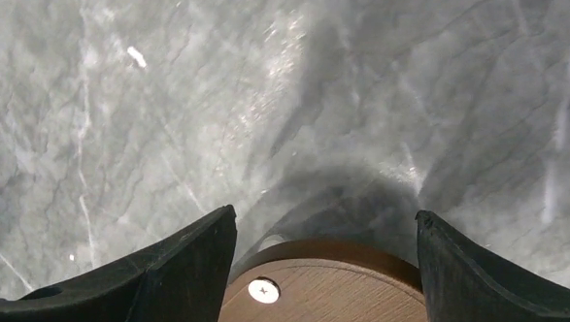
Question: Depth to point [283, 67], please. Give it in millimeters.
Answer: 141 mm from the camera.

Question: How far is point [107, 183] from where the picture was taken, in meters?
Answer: Its depth is about 0.196 m.

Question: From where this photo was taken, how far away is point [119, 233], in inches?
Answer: It's about 8.3 in away.

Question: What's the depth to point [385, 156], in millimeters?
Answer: Point [385, 156] sits about 144 mm away.

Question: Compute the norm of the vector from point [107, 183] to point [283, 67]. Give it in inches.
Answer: About 4.1 in, straight-line.

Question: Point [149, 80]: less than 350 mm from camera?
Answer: yes

